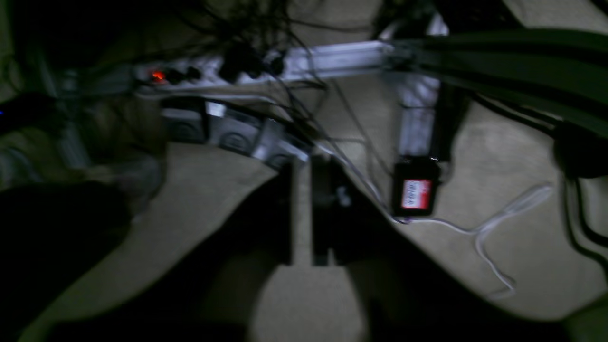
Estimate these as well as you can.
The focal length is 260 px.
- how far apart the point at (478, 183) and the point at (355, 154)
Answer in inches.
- My estimate is 11.4 inches.
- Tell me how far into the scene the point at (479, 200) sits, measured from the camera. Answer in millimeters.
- Around 593 millimeters.
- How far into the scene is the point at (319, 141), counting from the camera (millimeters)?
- The depth is 544 millimeters.
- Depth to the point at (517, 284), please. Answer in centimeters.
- Somewhere near 67.6 centimeters.
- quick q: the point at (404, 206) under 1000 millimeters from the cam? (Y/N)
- Y
